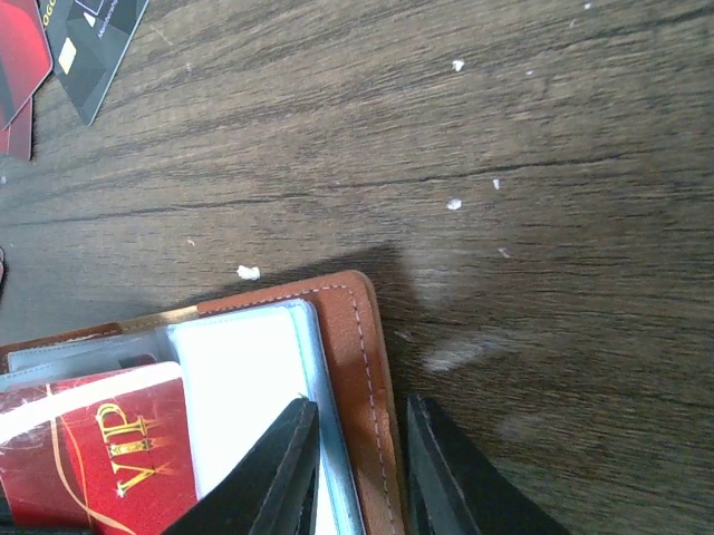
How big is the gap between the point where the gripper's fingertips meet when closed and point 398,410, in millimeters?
10

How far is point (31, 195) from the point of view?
0.609 ft

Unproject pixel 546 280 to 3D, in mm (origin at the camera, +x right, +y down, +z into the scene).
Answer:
(36, 2, 81)

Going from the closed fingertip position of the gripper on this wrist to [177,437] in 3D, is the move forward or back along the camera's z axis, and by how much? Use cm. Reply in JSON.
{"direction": "forward", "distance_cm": 3.2}

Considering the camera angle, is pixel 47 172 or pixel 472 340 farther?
pixel 47 172

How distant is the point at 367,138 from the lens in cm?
9.8

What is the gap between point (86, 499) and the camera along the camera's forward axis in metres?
0.125

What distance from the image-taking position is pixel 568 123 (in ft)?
0.250

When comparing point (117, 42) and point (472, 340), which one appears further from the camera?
point (117, 42)

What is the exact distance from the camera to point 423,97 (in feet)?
0.294

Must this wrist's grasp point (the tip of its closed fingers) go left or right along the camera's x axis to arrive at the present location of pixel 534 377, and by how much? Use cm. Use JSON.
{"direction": "right", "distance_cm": 3.3}

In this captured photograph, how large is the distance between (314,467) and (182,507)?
68 mm

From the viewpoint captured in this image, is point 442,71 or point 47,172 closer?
point 442,71

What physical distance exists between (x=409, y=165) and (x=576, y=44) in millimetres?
36

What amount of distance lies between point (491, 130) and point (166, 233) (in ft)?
0.340

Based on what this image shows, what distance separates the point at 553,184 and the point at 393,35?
4.6 centimetres

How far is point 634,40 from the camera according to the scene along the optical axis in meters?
0.070

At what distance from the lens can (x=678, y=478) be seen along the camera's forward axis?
0.073 metres

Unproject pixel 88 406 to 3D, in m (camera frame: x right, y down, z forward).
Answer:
(-0.075, 0.039, 0.122)

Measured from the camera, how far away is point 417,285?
3.73 inches

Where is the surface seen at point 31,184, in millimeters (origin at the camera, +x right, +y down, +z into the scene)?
(-139, -36, 185)

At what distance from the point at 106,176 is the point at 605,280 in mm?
158

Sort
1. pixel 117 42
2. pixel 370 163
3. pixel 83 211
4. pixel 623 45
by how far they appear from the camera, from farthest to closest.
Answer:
pixel 83 211 > pixel 117 42 > pixel 370 163 > pixel 623 45

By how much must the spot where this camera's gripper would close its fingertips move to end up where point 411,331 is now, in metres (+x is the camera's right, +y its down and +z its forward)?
(0.011, -0.020, 0.002)

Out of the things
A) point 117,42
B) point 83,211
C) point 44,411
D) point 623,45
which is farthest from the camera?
point 83,211

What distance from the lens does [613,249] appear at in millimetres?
75

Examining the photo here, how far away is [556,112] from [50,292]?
20.2 centimetres
